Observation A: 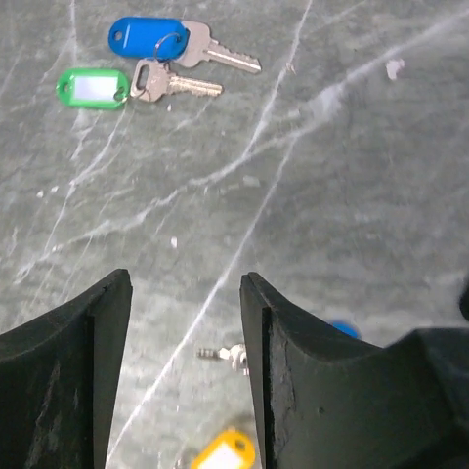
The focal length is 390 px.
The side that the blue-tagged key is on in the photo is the left.
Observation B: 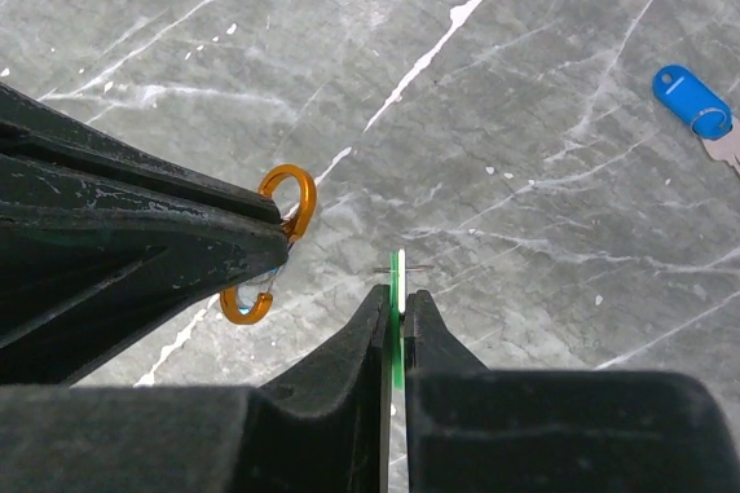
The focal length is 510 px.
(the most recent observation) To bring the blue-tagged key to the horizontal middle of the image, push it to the left.
